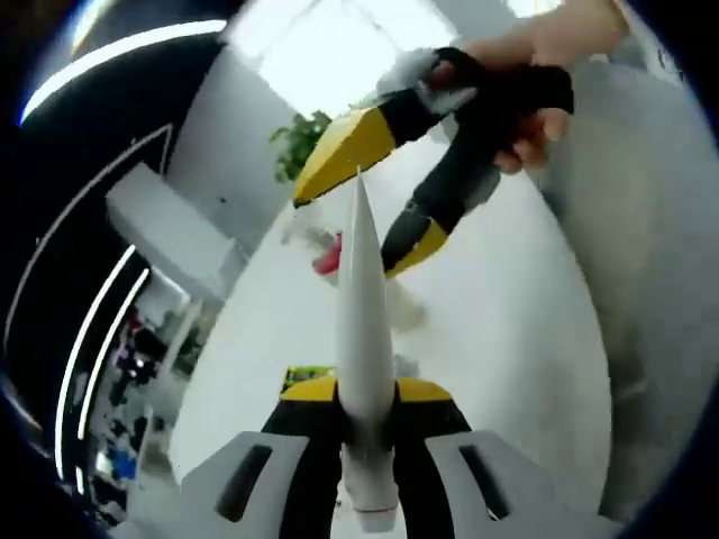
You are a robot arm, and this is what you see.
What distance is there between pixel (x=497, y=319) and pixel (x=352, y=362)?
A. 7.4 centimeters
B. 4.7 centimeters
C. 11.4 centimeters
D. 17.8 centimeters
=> D
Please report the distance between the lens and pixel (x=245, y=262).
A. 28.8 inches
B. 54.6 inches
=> B
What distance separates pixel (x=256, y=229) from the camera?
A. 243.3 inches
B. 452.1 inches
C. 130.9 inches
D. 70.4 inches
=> C
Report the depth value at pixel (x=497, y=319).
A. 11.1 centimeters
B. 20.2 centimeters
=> B
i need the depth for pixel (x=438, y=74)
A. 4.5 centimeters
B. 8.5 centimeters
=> B
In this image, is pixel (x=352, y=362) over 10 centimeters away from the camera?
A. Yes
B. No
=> B
